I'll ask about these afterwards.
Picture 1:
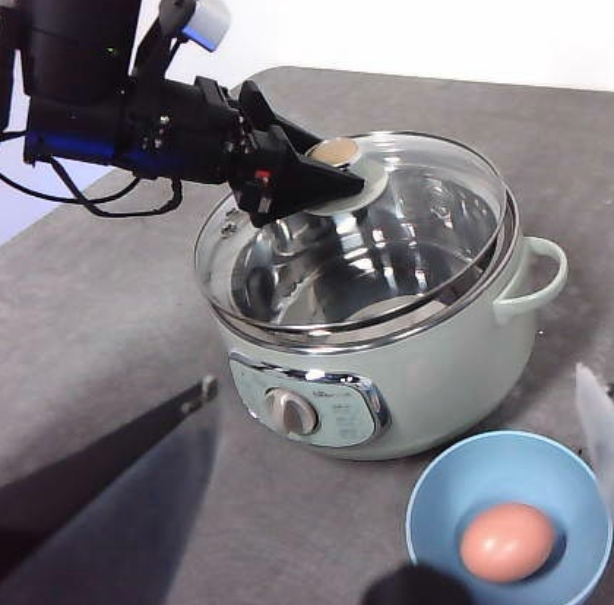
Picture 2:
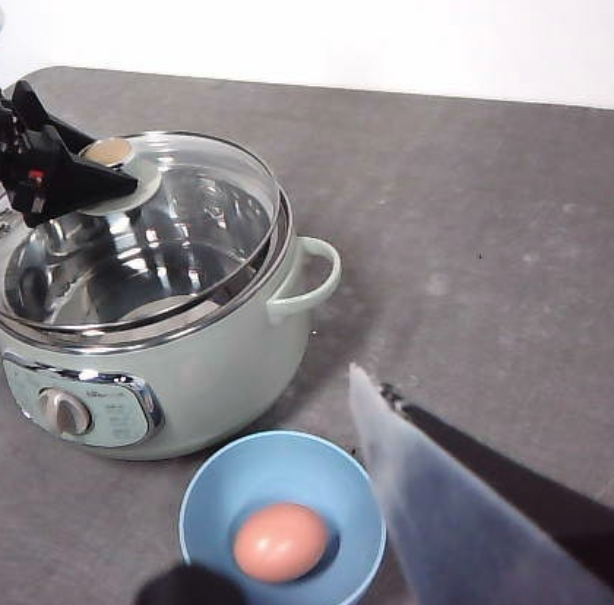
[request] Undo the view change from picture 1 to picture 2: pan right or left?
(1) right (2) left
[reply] 2
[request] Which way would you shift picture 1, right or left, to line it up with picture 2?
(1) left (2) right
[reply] 1
